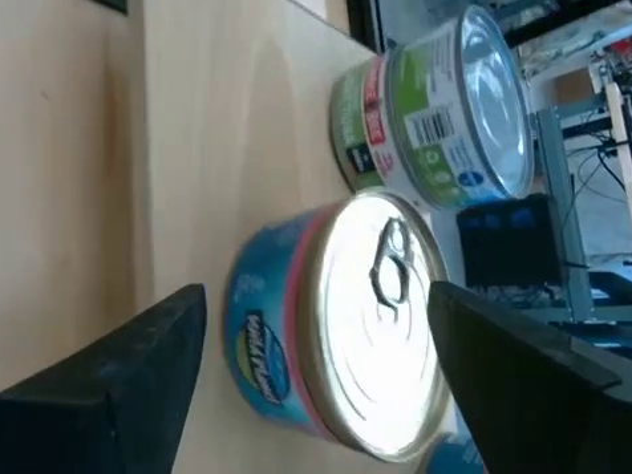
For the green-labelled tin @ (x=429, y=109) versus the blue-and-pink labelled tin @ (x=337, y=321) in the camera frame, the vertical direction is up.
As viewed by the camera, the green-labelled tin @ (x=429, y=109) sits, relative to the gripper fingers, on the right.
